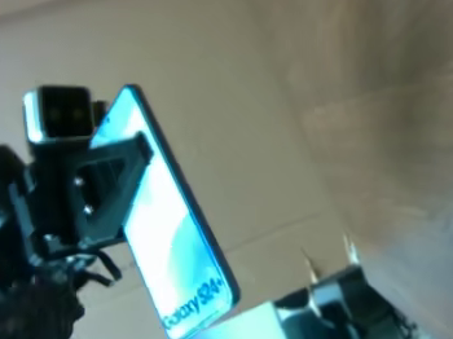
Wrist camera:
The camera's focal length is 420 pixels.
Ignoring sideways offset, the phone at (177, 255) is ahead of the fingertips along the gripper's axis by 12.9 centimetres.
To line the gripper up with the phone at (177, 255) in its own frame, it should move 6.2 centimetres to the left and 9.3 centimetres down.
